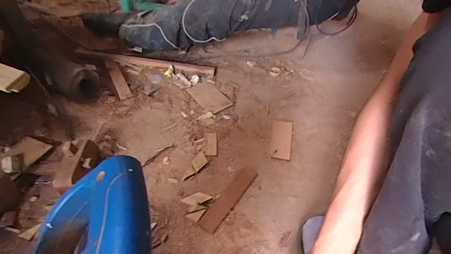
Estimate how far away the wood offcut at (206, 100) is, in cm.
83.4
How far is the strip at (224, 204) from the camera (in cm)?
59.0
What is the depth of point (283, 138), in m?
0.725
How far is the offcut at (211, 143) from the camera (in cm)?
69.9
